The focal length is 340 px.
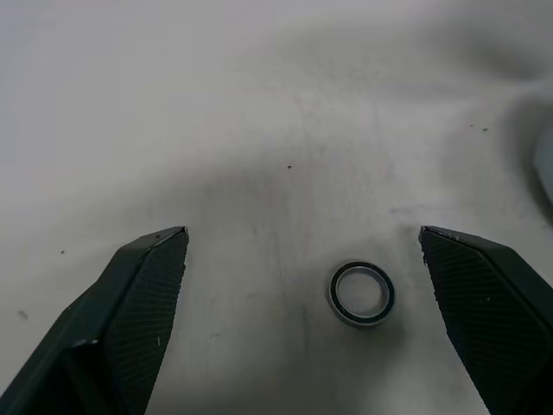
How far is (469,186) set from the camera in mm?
124

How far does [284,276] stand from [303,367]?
27 millimetres

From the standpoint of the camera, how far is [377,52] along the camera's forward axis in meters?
0.17

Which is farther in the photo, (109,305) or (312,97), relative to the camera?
(312,97)

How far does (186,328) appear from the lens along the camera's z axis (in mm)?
98

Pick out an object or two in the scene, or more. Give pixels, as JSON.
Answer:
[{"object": "small loose ring", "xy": [359, 293]}]

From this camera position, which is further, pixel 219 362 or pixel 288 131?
pixel 288 131

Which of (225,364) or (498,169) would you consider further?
(498,169)

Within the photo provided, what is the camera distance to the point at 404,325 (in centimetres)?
9.8

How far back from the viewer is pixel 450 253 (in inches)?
3.38

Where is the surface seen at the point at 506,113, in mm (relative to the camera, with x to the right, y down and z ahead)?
(98, -41, 143)

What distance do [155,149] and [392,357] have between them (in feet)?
0.36

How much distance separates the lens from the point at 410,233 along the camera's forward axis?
11.4cm

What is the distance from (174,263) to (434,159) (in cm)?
10.2

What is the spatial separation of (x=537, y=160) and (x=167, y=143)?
0.14 m

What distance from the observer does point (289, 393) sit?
0.09 m

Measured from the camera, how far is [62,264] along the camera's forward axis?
0.352 feet

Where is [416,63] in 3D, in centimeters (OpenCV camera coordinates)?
(6.7, -7.0, 16.2)
